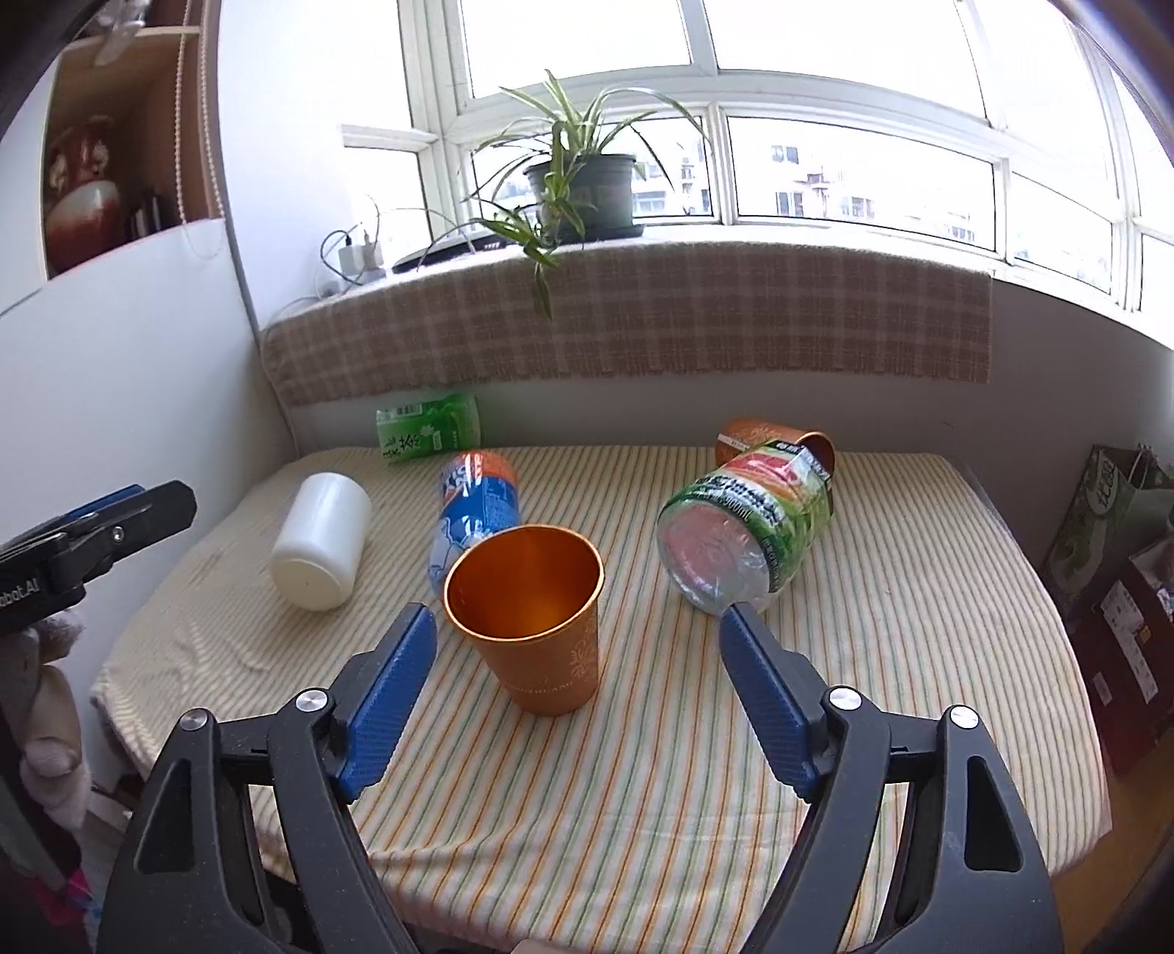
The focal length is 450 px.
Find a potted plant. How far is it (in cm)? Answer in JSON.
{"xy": [580, 188], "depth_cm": 46.3}
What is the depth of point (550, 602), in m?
0.24
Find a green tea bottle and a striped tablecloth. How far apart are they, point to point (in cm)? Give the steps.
Green tea bottle: at (430, 437), depth ≈ 47.3 cm
Striped tablecloth: at (880, 660), depth ≈ 20.7 cm
Gap across the image ≈ 37.2 cm
Depth gap = 47.3 − 20.7 = 26.6 cm
Distance = √(gap across the image² + depth gap²) = √(37.2² + 26.6²) = 45.7 cm
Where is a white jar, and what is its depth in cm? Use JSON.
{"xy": [323, 539], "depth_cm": 29.0}
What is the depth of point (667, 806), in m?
0.17
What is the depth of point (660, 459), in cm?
42.3
